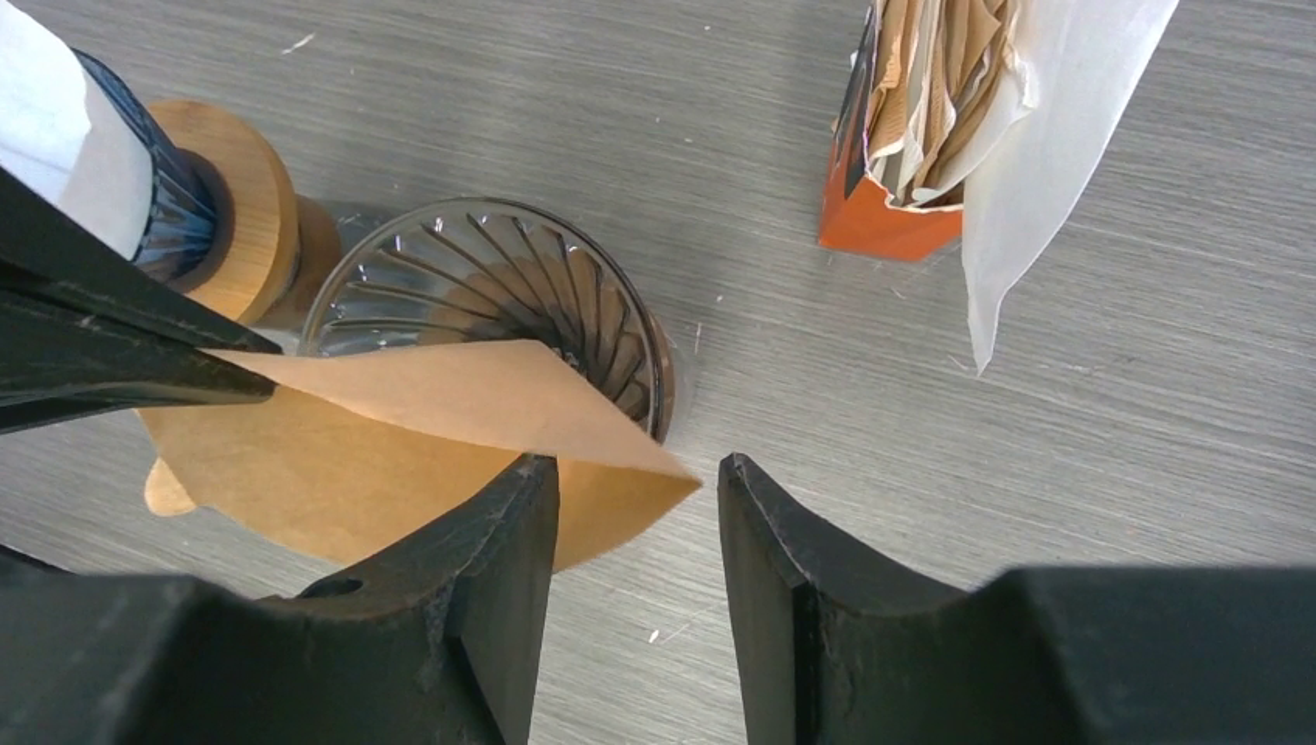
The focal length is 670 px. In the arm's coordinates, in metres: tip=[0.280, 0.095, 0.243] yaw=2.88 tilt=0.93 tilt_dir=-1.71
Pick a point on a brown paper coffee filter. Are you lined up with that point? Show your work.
Brown paper coffee filter: pixel (335, 464)
Spot straight below the gripper: (640, 460)
Error right in the picture ≈ -0.073 m
Error up in the picture ≈ -0.001 m
Picture right, in the arm's axes = (cos(yaw), sin(yaw)) = (cos(2.88), sin(2.88)) = (-0.966, 0.259)
Picture up, in the arm's axes = (-sin(yaw), cos(yaw)) = (-0.259, -0.966)
Move = error right · picture right + error up · picture up = -0.073 · (-0.966, 0.259) + (-0.001) · (-0.259, -0.966) = (0.071, -0.018) m
Goal = tip + move = (0.280, 0.095) + (0.071, -0.018) = (0.351, 0.077) m
Distance to move = √(0.071² + (-0.018)²) = 0.073 m
Lined up (within 0.02 m)? 0.073 ≥ 0.02, so no
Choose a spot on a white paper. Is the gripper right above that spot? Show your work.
White paper: pixel (1085, 42)
Spot straight below the gripper: (640, 460)
Error right in the picture ≈ 0.109 m
Error up in the picture ≈ 0.104 m
Picture right, in the arm's axes = (cos(yaw), sin(yaw)) = (cos(2.88), sin(2.88)) = (-0.966, 0.259)
Picture up, in the arm's axes = (-sin(yaw), cos(yaw)) = (-0.259, -0.966)
Move = error right · picture right + error up · picture up = 0.109 · (-0.966, 0.259) + 0.104 · (-0.259, -0.966) = (-0.132, -0.072) m
Goal = tip + move = (0.280, 0.095) + (-0.132, -0.072) = (0.148, 0.023) m
Distance to move = √((-0.132)² + (-0.072)²) = 0.150 m
Lined up (within 0.02 m)? 0.150 ≥ 0.02, so no
